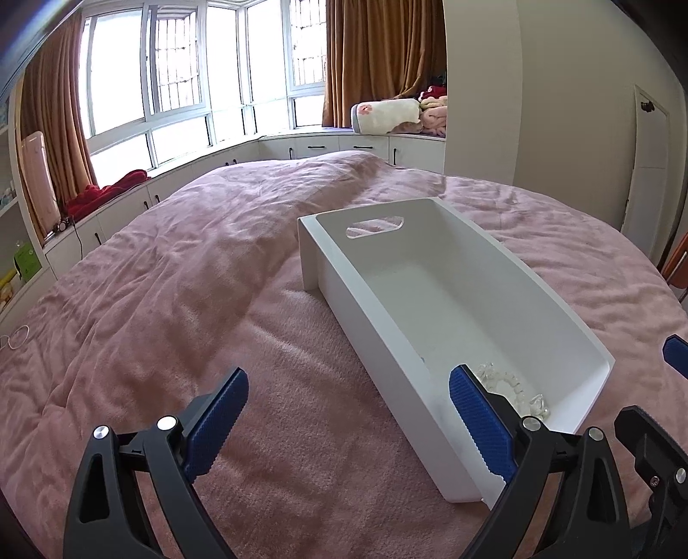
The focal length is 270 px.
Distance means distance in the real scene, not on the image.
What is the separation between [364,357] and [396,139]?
5.428 ft

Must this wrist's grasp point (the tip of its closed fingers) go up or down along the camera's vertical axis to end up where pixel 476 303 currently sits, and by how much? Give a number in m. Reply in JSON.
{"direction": "up", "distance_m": 0.027}

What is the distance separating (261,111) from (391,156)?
176.5cm

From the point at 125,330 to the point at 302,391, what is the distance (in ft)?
0.853

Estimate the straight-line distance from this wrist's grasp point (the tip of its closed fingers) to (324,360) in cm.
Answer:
12.6

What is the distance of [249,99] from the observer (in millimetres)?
2135

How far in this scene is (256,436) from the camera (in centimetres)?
19.0

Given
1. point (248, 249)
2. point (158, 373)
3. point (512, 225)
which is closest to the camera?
point (158, 373)

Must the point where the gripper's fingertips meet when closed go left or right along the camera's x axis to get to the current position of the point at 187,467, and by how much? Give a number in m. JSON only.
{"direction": "left", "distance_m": 0.045}

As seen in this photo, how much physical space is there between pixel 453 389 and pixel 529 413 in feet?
0.603

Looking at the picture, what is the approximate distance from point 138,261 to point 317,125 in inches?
90.79

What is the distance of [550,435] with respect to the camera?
0.185ft

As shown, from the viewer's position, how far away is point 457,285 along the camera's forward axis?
316 millimetres

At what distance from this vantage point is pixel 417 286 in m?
0.339

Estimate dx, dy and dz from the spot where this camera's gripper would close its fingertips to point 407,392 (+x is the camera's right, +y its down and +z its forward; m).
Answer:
(0.039, 0.025, 0.025)

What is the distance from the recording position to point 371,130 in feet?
4.809

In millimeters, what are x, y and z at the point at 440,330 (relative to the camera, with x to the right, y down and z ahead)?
(107, 38, 287)

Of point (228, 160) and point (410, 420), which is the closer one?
point (410, 420)

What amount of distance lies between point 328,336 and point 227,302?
137 millimetres

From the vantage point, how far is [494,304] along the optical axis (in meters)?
0.265

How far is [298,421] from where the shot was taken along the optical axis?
0.671 ft

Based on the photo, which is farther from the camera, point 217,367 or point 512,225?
point 512,225

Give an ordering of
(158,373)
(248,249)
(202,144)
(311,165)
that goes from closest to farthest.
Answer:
(158,373) < (248,249) < (311,165) < (202,144)

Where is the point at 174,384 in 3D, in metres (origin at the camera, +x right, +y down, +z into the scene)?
(-0.175, 0.089, 0.216)

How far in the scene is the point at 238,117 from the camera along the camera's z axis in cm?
219.3

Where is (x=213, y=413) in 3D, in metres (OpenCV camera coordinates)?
(-0.047, 0.041, 0.078)

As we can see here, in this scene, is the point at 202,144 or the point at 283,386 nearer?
the point at 283,386
